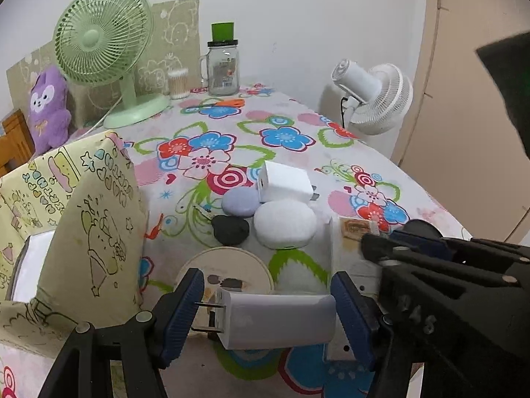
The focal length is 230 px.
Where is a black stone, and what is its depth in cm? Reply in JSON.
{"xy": [231, 229], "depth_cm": 19.6}
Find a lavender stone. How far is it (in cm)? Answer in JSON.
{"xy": [239, 202], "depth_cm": 21.1}
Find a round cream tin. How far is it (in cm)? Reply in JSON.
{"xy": [226, 269], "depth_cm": 16.5}
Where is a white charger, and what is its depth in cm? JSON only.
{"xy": [277, 320], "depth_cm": 10.0}
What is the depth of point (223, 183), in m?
0.249
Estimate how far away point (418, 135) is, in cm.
96.7
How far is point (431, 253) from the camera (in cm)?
11.4
